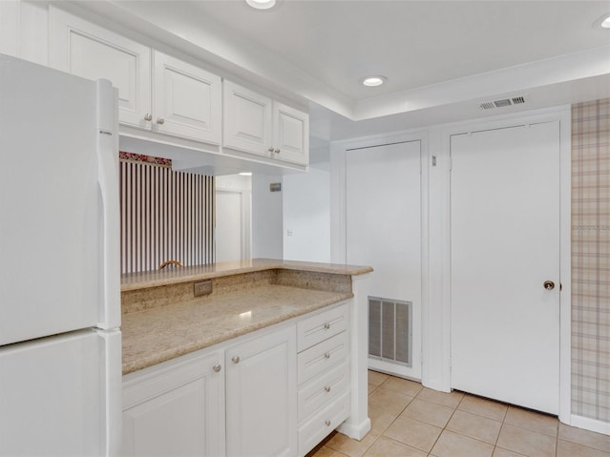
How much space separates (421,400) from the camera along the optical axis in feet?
9.48

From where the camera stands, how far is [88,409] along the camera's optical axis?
33.8 inches

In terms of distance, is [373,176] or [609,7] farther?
[373,176]

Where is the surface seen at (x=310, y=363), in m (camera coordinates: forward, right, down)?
(2.00, 0.03, 0.73)

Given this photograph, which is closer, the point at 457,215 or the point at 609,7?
the point at 609,7

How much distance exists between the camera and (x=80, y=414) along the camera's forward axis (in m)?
0.84

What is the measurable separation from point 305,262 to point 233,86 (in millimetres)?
1374

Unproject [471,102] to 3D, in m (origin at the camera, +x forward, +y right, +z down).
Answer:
(2.50, 1.13, -0.86)

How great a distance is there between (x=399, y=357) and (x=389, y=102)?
7.15ft

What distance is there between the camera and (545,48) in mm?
2046

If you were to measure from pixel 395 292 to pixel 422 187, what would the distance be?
0.96m

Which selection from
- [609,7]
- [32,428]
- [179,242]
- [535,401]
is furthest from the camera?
[179,242]

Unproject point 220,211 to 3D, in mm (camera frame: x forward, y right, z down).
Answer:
(5350, -1219, -250)

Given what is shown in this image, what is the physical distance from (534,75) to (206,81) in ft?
6.33

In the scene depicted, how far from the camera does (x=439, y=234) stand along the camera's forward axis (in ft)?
10.1

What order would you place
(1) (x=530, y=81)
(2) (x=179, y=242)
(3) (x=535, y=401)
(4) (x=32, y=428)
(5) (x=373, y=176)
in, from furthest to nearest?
(2) (x=179, y=242) → (5) (x=373, y=176) → (3) (x=535, y=401) → (1) (x=530, y=81) → (4) (x=32, y=428)

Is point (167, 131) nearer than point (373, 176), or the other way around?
point (167, 131)

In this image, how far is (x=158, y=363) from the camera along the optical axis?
127 cm

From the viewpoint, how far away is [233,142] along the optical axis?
79.7 inches

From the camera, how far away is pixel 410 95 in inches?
106

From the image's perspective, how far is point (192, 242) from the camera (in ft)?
16.6

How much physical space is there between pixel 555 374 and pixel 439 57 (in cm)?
230

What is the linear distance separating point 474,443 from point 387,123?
234 centimetres
